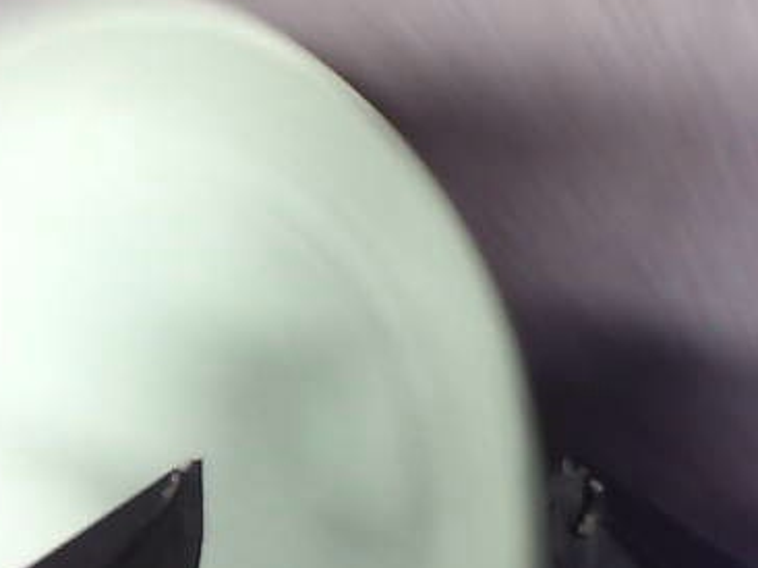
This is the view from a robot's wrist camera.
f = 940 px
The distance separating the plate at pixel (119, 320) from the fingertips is 4 inches.
